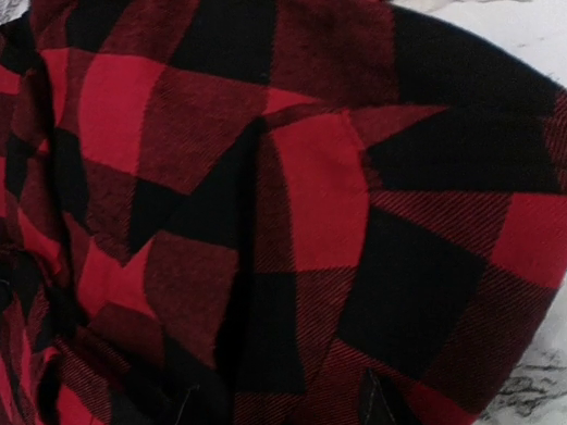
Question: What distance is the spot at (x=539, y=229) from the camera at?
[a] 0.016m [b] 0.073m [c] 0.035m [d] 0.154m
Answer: b

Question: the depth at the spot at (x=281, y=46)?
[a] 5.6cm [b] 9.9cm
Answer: b

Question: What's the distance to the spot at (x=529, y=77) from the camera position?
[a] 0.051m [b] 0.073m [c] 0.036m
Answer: b

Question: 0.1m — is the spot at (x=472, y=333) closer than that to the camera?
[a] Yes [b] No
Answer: a

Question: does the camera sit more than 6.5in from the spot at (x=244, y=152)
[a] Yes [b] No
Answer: b

